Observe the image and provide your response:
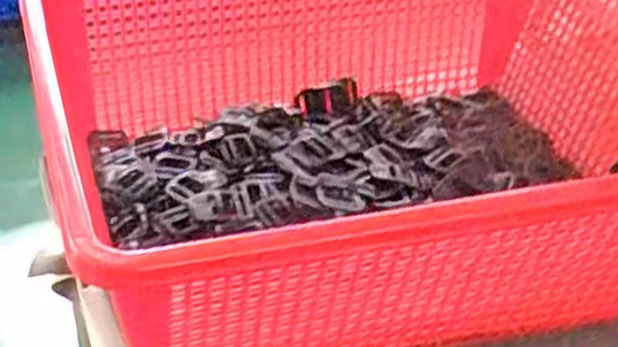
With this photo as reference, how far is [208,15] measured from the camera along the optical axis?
64.5 cm

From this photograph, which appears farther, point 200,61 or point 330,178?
point 200,61

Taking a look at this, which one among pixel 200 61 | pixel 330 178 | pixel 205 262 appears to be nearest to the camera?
pixel 205 262

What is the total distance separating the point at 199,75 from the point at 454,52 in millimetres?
205

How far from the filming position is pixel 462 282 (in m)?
0.449

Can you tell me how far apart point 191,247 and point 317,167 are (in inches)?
9.70

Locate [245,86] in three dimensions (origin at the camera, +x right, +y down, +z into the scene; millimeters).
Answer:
(-51, -68, 693)

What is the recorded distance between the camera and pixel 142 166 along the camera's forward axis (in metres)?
0.606

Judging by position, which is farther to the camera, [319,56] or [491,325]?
[319,56]

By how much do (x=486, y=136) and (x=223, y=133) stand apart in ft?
0.627

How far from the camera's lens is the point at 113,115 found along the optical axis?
0.705 m

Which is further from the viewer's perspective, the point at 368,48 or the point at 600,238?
the point at 368,48

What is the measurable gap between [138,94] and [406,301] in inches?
12.90

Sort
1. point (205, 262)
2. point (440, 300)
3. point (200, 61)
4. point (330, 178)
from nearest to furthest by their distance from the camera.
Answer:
point (205, 262) < point (440, 300) < point (330, 178) < point (200, 61)

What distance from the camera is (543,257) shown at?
17.89 inches

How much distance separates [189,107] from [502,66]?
251 mm

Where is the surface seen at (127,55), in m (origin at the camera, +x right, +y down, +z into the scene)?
(-0.138, -0.090, 0.656)

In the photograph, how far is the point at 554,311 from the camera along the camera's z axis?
1.642 ft

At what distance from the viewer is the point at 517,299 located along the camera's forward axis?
1.568ft

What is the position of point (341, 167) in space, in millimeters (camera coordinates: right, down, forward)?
(21, -4, 620)

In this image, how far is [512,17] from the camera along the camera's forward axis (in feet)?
2.356

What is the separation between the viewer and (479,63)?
738mm

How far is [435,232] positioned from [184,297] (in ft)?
0.382
